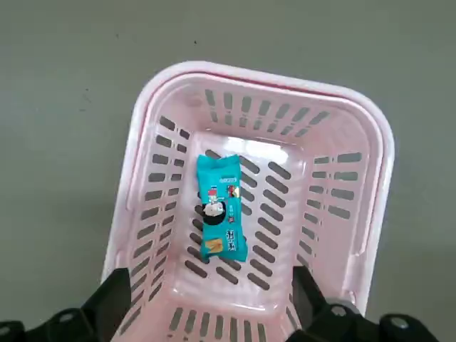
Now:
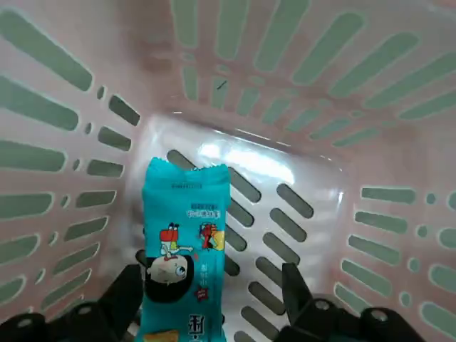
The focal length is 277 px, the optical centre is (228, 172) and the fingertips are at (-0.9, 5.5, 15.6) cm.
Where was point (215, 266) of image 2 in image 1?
[236, 206]
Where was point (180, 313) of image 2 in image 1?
[222, 230]
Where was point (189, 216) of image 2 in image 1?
[220, 182]
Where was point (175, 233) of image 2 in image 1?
[215, 191]
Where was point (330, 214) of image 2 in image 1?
[300, 175]
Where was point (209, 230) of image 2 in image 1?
[231, 188]
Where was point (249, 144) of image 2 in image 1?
[249, 141]
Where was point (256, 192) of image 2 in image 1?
[256, 167]
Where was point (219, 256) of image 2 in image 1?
[237, 200]
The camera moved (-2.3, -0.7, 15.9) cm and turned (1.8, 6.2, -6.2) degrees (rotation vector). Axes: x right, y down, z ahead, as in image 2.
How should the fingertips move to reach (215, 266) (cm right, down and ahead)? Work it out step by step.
Same point in image 1: (236, 206)
Lens distortion: small
Without the rotation = (236, 206) rotated by (-1.8, -6.2, 6.2) degrees = (202, 214)
Shift in y = 214 − 266 = -52 px
Pixels from centre = 214 − 172 = 42 px
Depth = (focal length × move down − pixels from centre × move ahead) ÷ shift = (277 × (-0.7) − 42 × 15.9) ÷ (-52) = (-193.9 − 667.8) ÷ (-52) = -861.7 ÷ (-52) = 16.6 cm
Right of the camera = (x − centre x) × depth ÷ focal length = (215 − 228) × 16.6 ÷ 277 = -0.8 cm
Down from the camera = (y − centre y) × depth ÷ focal length = (266 − 172) × 16.6 ÷ 277 = 5.6 cm
Offset = (right, down, depth) − fingertips = (-0.8, 5.6, 16.6) − (-0.9, 5.5, 15.6) = (0.1, 0.1, 1.0) cm
Between the fingers? maybe
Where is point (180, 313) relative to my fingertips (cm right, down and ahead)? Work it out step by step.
Same point in image 1: (222, 230)
Lens distortion: small
Without the rotation = (222, 230) rotated by (-1.8, -6.2, 6.2) degrees = (185, 237)
Shift in y = 237 − 313 = -76 px
Pixels from centre = 237 − 172 = 65 px
Depth = (focal length × move down − pixels from centre × move ahead) ÷ shift = (277 × (-0.7) − 65 × 15.9) ÷ (-76) = (-193.9 − 1033.5) ÷ (-76) = -1227.4 ÷ (-76) = 16.2 cm
Right of the camera = (x − centre x) × depth ÷ focal length = (180 − 228) × 16.2 ÷ 277 = -2.8 cm
Down from the camera = (y − centre y) × depth ÷ focal length = (313 − 172) × 16.2 ÷ 277 = 8.2 cm
Offset = (right, down, depth) − fingertips = (-2.8, 8.2, 16.2) − (-0.9, 5.5, 15.6) = (-1.9, 2.7, 0.6) cm
Between the fingers? no
